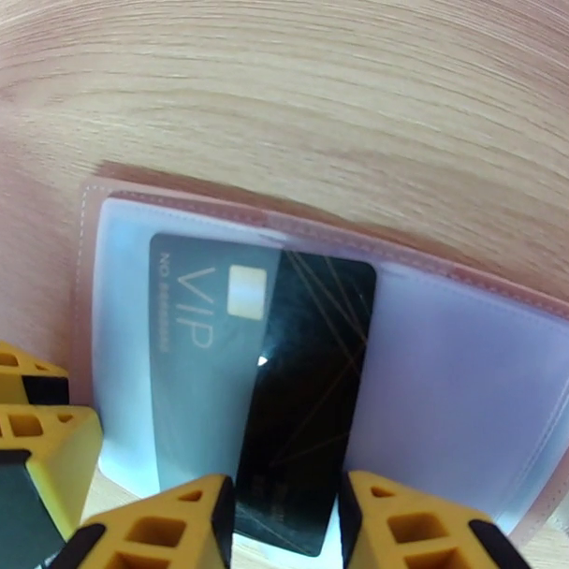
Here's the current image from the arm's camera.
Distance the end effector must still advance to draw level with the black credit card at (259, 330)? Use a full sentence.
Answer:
Ignoring sideways offset, the black credit card at (259, 330) is ahead of the fingertips along the tool axis by 1.7 cm.
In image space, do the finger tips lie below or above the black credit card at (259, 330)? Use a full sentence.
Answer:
The finger tips appear below the black credit card at (259, 330) in the photo.
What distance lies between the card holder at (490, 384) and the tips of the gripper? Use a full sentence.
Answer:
The straight-line distance between the gripper tips and the card holder at (490, 384) is 5.5 cm.
